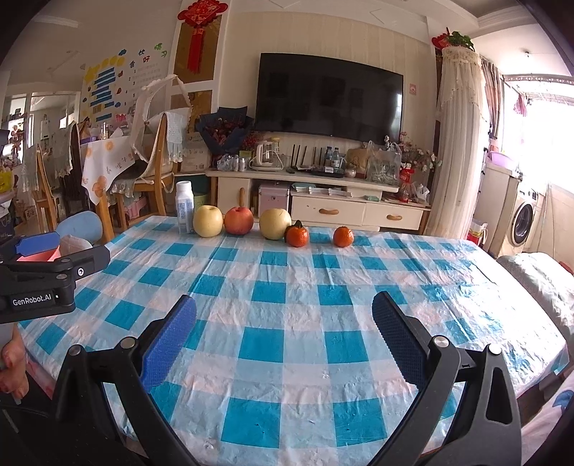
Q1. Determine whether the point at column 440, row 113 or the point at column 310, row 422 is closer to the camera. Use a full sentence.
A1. In the depth comparison of the point at column 440, row 113 and the point at column 310, row 422, the closer one is the point at column 310, row 422.

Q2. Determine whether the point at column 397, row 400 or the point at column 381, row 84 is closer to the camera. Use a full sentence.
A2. In the depth comparison of the point at column 397, row 400 and the point at column 381, row 84, the closer one is the point at column 397, row 400.

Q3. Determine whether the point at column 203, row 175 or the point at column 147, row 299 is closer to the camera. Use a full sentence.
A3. In the depth comparison of the point at column 203, row 175 and the point at column 147, row 299, the closer one is the point at column 147, row 299.

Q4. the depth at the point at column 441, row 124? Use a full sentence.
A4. The point at column 441, row 124 lies at roughly 138 cm from the camera.

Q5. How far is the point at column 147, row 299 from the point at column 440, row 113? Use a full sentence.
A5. The Euclidean distance from the point at column 147, row 299 to the point at column 440, row 113 measures 226 cm.

